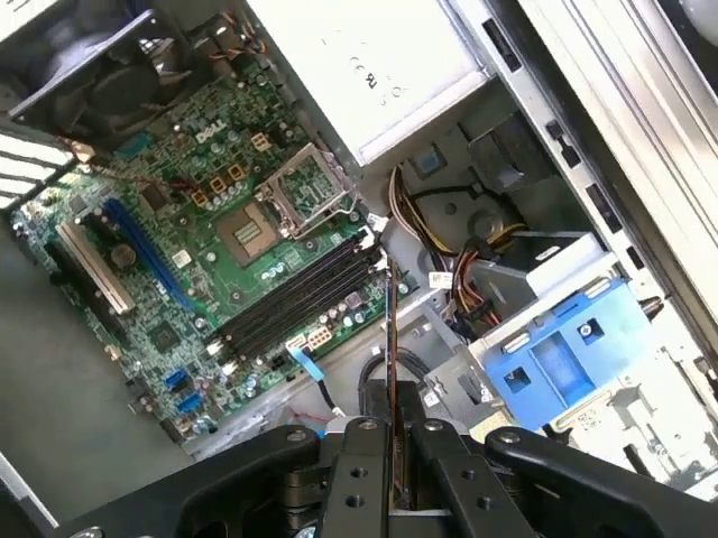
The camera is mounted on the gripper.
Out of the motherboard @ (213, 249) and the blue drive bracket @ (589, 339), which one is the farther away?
the motherboard

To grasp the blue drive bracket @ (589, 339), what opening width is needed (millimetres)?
about 44 millimetres

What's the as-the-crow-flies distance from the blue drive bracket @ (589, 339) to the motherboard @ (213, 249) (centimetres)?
about 28.1 centimetres

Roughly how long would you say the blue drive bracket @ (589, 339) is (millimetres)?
about 81 millimetres

